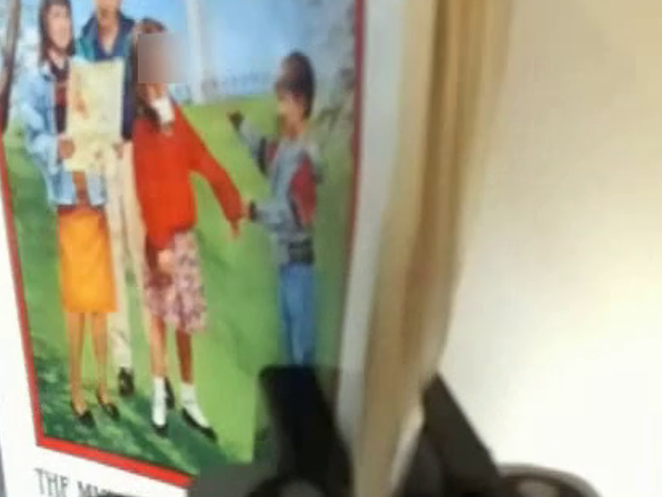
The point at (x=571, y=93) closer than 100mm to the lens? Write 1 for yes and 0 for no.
0

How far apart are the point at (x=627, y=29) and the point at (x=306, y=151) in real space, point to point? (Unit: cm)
Estimated: 5.1cm.

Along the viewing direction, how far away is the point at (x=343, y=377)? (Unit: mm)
Estimated at 176mm.

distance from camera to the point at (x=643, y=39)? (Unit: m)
It's 0.190m away.

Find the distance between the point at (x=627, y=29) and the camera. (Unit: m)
Maybe 0.189m.

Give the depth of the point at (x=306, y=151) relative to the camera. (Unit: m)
Its depth is about 0.187m.

